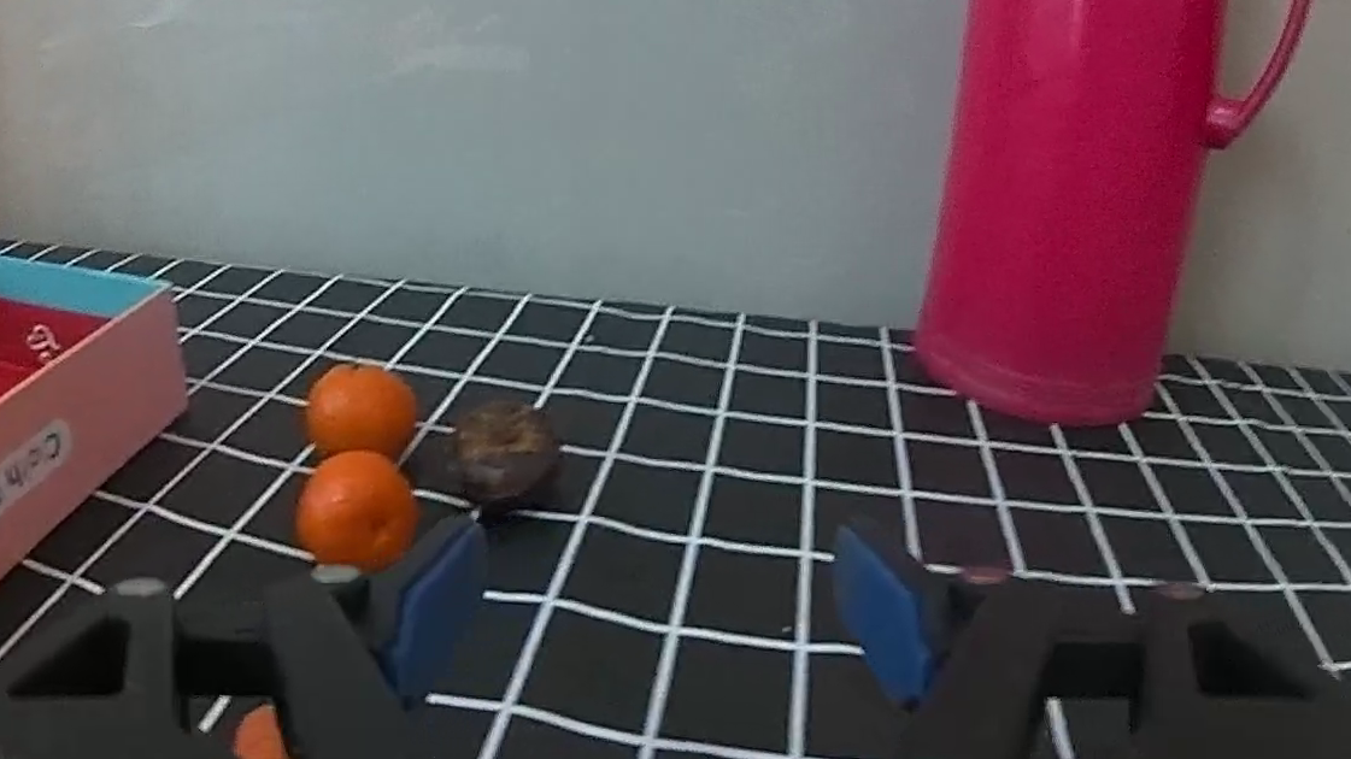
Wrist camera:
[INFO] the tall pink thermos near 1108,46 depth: 14 inches
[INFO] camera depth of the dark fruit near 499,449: 12 inches
